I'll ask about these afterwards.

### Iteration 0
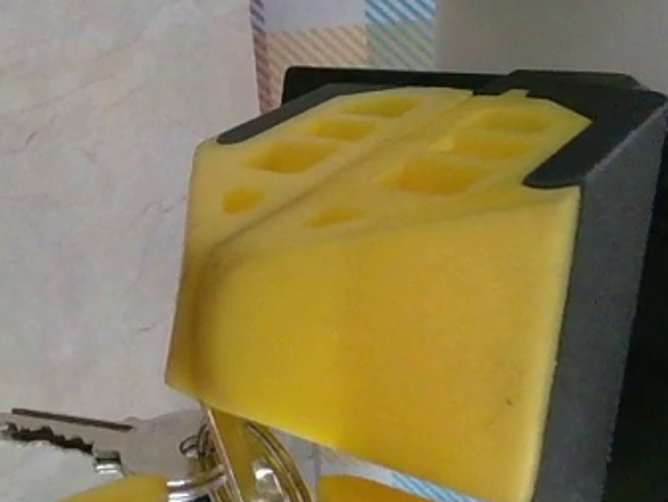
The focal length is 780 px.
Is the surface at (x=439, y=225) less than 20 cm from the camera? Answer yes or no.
Yes.


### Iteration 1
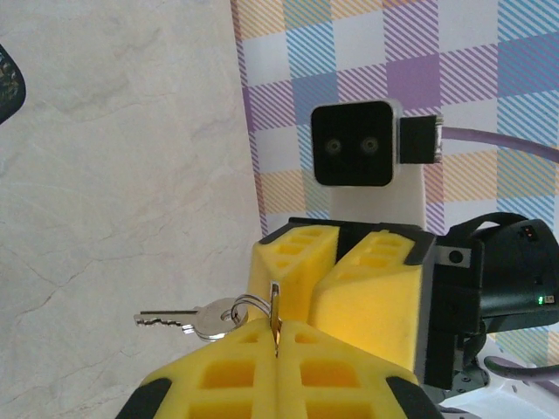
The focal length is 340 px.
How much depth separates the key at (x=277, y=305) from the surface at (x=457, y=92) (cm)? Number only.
50.4

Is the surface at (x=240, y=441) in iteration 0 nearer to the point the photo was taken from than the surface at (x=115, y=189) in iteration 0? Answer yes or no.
Yes.

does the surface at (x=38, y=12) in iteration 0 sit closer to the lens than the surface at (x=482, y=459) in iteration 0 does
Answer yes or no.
No.

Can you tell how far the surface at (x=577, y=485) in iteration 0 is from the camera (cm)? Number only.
9.5

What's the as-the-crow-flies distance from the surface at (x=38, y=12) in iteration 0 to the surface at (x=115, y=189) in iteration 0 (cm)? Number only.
10.4

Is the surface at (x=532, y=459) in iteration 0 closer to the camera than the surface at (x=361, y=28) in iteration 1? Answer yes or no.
Yes.

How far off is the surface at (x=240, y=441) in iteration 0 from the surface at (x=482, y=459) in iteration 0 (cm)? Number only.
3.4

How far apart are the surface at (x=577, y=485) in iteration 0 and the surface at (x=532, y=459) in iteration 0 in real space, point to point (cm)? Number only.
2.0

